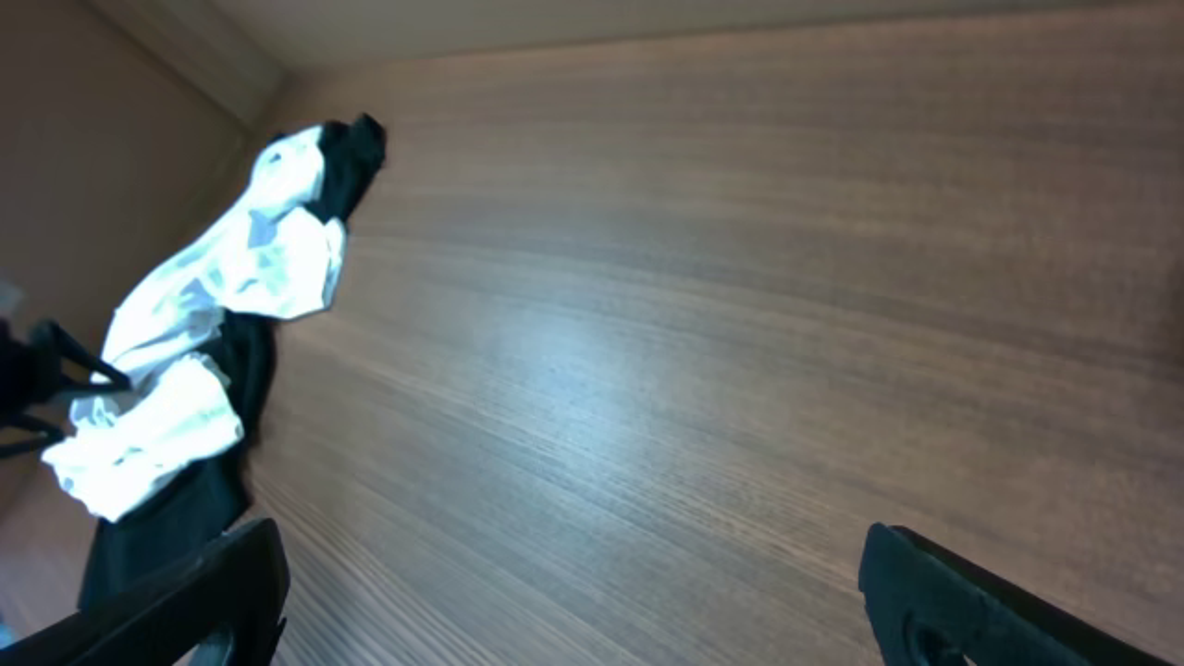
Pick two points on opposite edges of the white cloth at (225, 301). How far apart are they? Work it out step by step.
Actual size ≈ 44.0 cm
Edge pixels: (87, 506), (323, 159)
Size in the image = √((323 − 87)² + (506 − 159)²) = 420 px
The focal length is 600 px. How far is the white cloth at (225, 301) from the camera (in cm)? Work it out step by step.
Distance = focal length × actual size ÷ size in the image = 600 × 44.0 ÷ 420 = 62.9 cm
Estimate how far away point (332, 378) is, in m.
0.56
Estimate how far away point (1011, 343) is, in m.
0.31
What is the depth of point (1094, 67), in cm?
35.2
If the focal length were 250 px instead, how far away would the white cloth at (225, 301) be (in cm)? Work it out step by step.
Distance = focal length × actual size ÷ size in the image = 250 × 44.0 ÷ 420 = 26.2 cm
